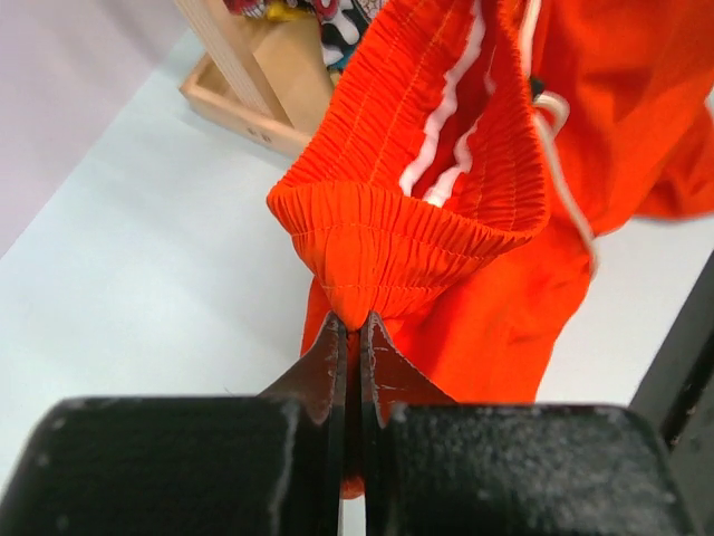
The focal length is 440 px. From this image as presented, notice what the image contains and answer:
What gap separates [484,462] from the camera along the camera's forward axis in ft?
0.103

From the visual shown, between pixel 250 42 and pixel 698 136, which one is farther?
pixel 250 42

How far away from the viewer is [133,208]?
0.548 metres

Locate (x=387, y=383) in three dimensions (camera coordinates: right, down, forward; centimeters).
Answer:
(0.5, 2.2, 8.6)

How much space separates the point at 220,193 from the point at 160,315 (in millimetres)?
159

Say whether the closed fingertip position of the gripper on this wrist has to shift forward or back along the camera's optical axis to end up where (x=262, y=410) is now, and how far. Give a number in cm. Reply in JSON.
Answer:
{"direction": "back", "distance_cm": 11.5}

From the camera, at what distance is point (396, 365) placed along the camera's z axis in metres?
0.096

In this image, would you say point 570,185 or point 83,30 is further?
point 83,30

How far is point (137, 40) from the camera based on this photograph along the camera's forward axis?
1.879 feet

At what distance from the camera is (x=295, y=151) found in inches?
19.40

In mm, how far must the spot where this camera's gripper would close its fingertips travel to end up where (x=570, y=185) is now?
269

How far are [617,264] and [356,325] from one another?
0.377 m

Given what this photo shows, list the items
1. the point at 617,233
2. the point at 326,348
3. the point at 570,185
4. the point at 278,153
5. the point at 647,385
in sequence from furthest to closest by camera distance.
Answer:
the point at 278,153 → the point at 617,233 → the point at 647,385 → the point at 570,185 → the point at 326,348

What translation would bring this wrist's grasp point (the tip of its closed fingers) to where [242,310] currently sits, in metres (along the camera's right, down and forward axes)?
(-0.127, 0.026, 0.327)

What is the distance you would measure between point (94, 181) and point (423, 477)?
2.181ft

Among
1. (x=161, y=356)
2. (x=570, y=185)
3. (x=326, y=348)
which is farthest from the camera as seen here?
(x=161, y=356)

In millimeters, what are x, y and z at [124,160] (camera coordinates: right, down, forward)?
(-314, -148, 575)

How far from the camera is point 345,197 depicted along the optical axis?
137mm

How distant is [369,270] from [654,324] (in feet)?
1.210

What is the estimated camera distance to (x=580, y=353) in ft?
1.304

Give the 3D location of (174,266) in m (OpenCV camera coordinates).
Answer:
(-0.219, -0.006, 0.511)

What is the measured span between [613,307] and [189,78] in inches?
20.85

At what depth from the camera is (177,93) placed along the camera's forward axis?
0.589m

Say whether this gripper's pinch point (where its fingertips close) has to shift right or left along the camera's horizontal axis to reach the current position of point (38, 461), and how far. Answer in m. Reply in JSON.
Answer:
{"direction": "left", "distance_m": 0.022}

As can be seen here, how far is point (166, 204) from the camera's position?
1.769 feet

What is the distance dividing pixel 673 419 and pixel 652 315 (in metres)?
0.091
